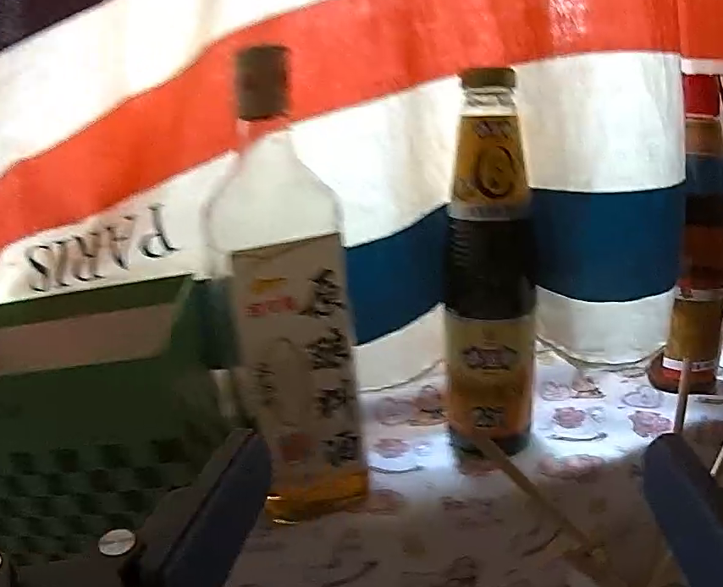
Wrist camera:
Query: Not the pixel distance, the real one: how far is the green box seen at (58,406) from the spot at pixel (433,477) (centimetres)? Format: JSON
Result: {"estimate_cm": 22.2}
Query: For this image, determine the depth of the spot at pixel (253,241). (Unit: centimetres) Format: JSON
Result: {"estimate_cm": 24.0}
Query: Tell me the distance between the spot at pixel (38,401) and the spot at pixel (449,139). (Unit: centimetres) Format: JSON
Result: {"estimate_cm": 25.9}
